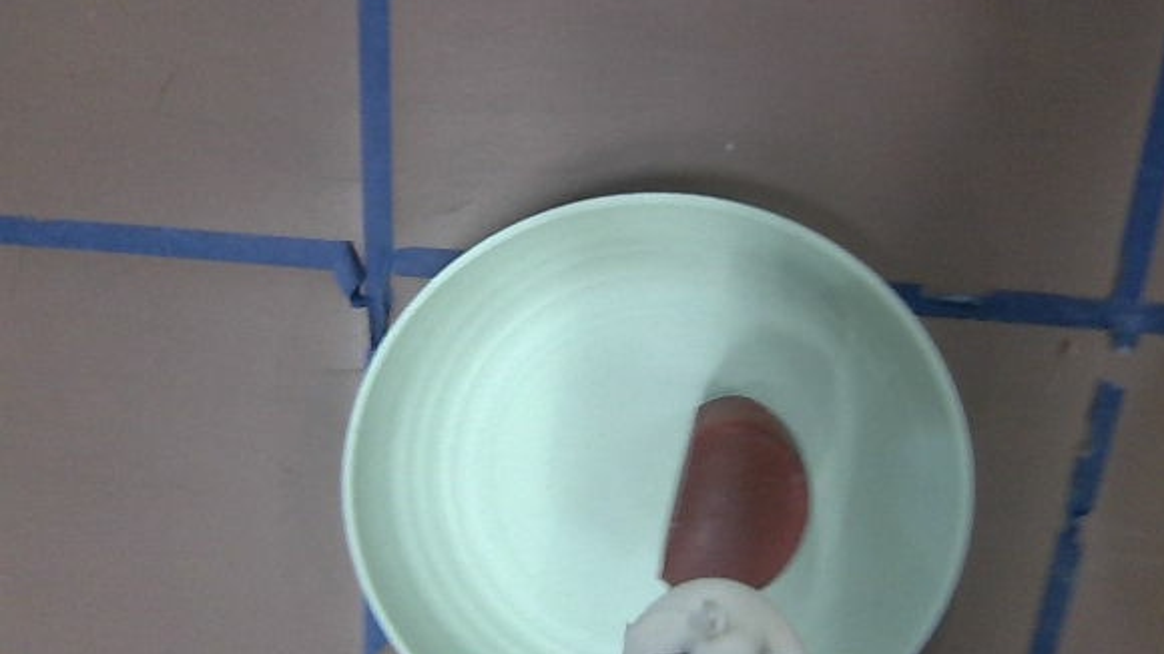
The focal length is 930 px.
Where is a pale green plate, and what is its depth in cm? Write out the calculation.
Position in the image: (528, 400)
Edges: (347, 518), (963, 421)
Size in pixels = √((963 − 347)² + (518 − 421)²) = 624 px
True size ≈ 19.6 cm
Distance from the camera = focal length × true size / size in pixels = 930 × 19.6 / 624 = 29.2 cm
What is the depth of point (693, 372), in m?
0.301
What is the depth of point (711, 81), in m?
0.280
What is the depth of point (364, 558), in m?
0.306
